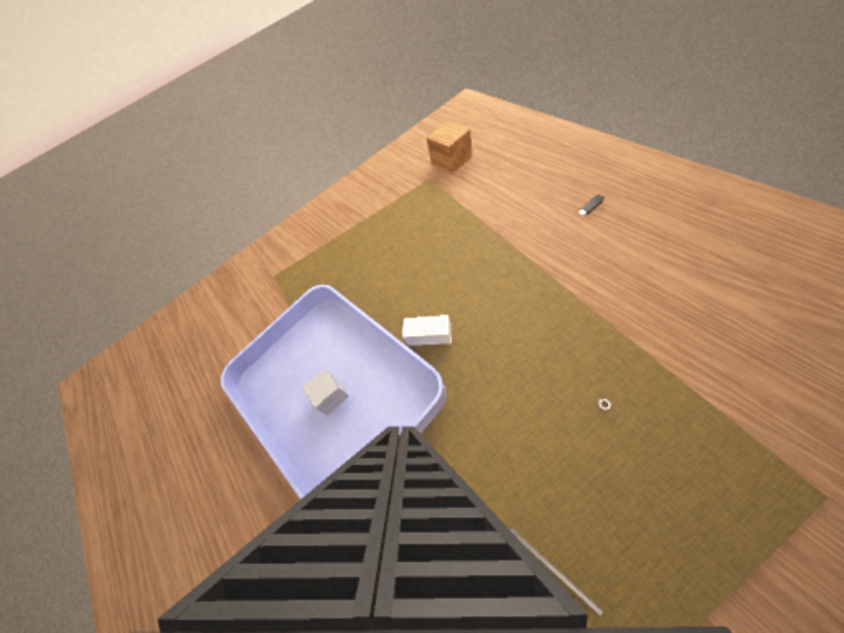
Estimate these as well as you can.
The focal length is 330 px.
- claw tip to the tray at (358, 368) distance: 0.268 metres
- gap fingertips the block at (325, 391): 0.239 metres
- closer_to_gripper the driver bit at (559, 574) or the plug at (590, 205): the driver bit
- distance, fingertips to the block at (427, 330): 0.243 metres
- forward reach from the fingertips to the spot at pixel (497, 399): 0.200 metres
